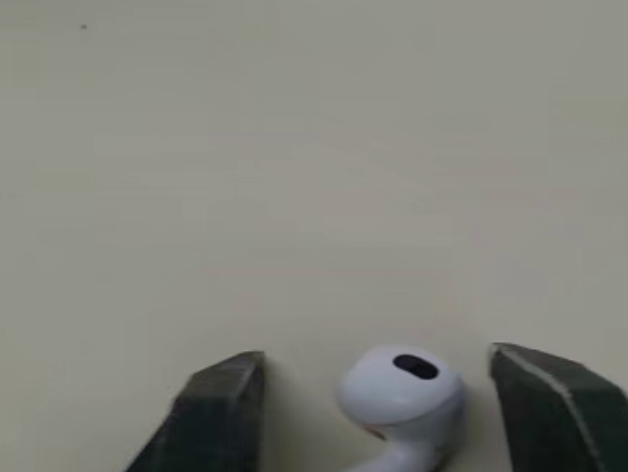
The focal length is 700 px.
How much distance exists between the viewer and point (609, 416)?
6.9cm

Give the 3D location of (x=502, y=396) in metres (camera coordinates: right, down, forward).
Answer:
(0.025, 0.021, 0.088)

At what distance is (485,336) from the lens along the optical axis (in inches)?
4.01

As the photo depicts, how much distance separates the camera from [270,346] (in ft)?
0.335

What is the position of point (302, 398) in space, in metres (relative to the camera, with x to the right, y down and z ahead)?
(-0.002, 0.023, 0.096)

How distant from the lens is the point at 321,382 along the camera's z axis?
0.315 feet

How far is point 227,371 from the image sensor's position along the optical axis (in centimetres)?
8.1

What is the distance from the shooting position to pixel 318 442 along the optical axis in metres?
0.092

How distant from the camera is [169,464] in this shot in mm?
66

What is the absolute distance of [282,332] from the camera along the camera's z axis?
0.103 metres

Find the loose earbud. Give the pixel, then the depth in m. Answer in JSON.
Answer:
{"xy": [389, 416], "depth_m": 0.090}
